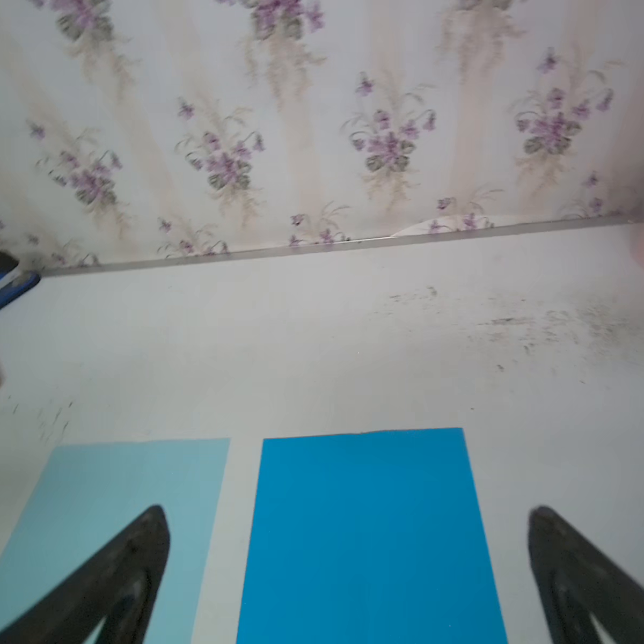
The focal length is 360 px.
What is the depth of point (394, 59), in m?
0.458
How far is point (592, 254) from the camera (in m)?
0.505
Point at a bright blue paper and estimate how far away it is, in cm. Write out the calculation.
Position in the image: (367, 551)
Edges: (251, 536), (484, 536)
Apparent span = 484 - 251 = 233 px
Physical span ≈ 20.8 cm
Depth = focal length · physical span / apparent span = 360 · 20.8 / 233 = 32.1 cm
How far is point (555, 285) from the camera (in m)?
0.478
